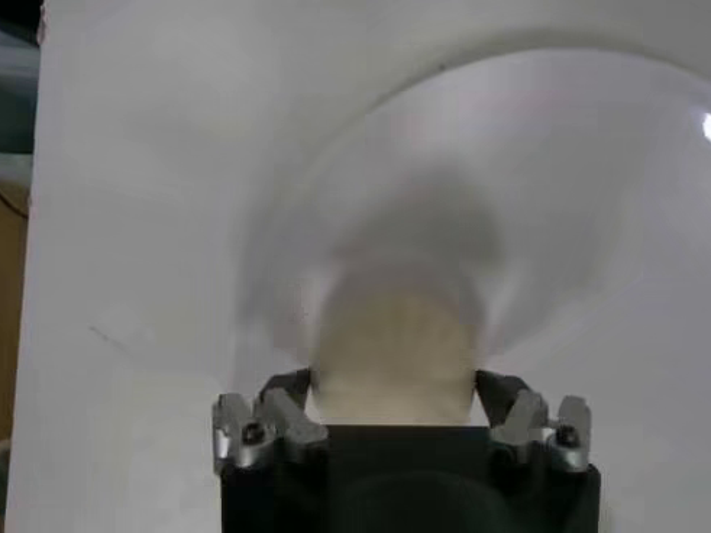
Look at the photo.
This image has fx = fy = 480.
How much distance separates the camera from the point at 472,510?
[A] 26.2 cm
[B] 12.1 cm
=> B
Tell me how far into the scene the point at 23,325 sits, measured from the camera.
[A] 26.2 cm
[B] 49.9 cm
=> A
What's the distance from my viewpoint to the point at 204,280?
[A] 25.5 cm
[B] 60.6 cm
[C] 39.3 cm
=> A
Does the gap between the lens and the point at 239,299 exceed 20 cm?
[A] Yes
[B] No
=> A
